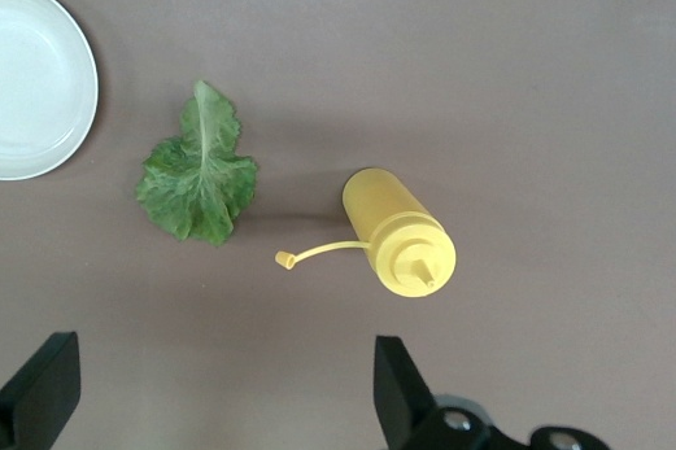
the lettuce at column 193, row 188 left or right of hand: Left.
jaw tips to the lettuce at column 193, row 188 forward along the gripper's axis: 14 inches.
